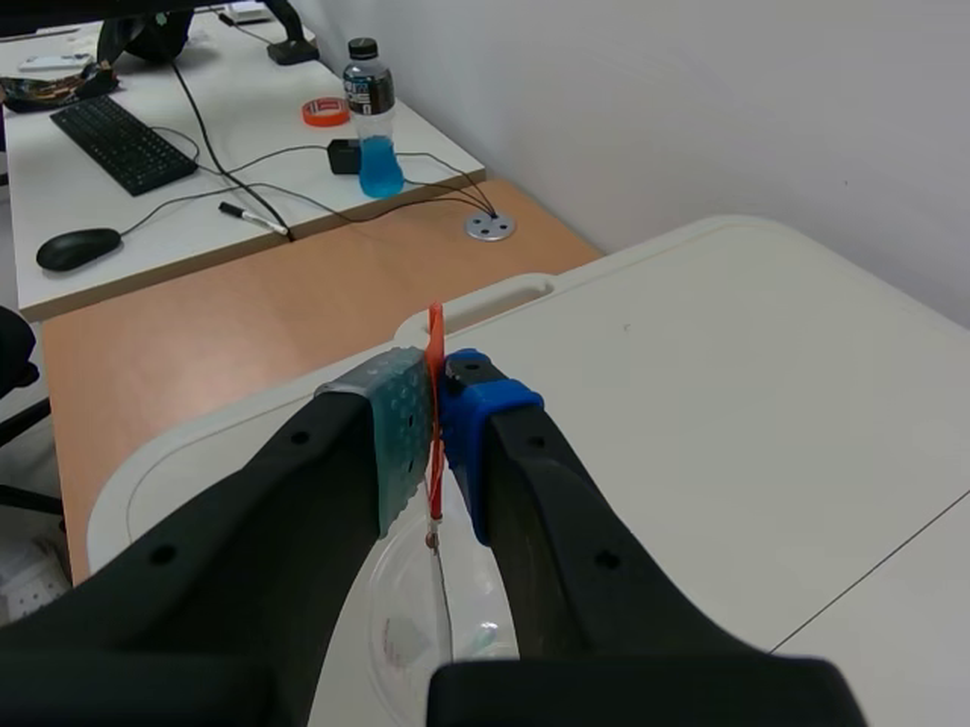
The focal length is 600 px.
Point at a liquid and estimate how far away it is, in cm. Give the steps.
Location: (382, 177)
Edges: (381, 137), (381, 197)
Span in pixels = 197 - 137 = 60 px
Actual span ~ 9.1 cm
Distance = focal length * actual span / span in pixels = 600 * 9.1 / 60 = 91.0 cm
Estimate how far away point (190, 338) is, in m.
0.726
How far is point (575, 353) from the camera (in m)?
0.400
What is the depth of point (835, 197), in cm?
53.5
